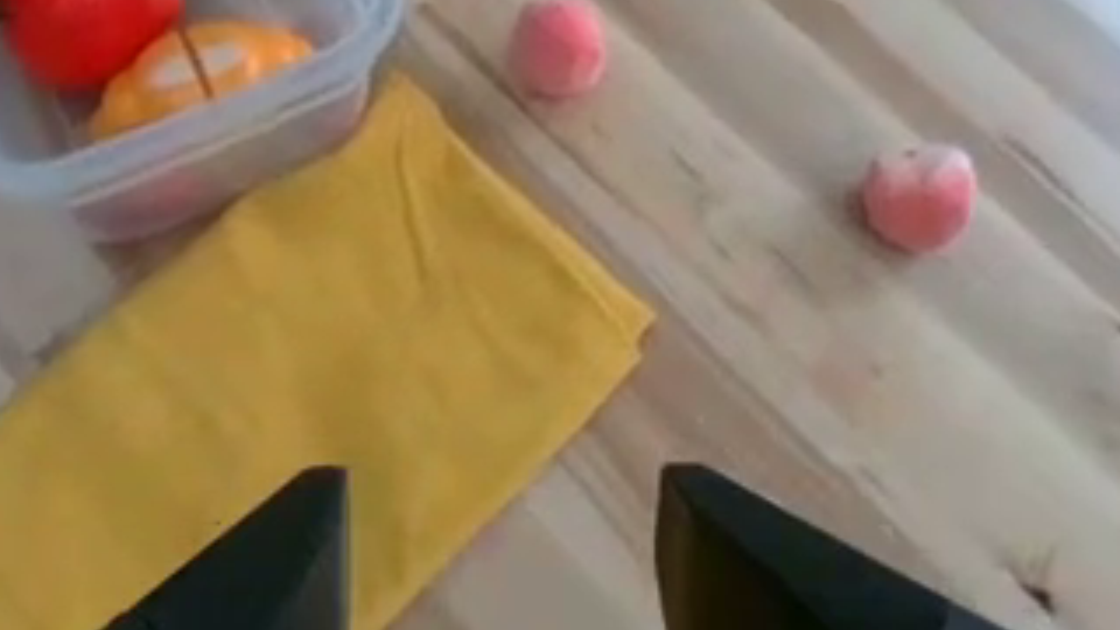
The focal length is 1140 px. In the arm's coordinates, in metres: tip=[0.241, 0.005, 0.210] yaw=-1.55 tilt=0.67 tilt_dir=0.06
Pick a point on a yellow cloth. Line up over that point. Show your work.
Yellow cloth: at (250, 428)
Where the gripper would land: (475, 623)
Error right in the picture: about -0.065 m
Error up in the picture: about 0.053 m
Picture right, in the arm's axes = (cos(yaw), sin(yaw)) = (cos(-1.55), sin(-1.55)) = (0.021, -1.000)
Picture up, in the arm's axes = (-sin(yaw), cos(yaw)) = (1.000, 0.021)
Move = error right * picture right + error up * picture up = -0.065 * (0.021, -1.000) + 0.053 * (1.000, 0.021) = (0.052, 0.066) m
Target = tip + move = (0.241, 0.005) + (0.052, 0.066) = (0.293, 0.071) m
Distance to move = sqrt(0.052^2 + 0.066^2) = 0.084 m
Lined up to begin with (within 0.02 m)? 0.084 >= 0.02, so no
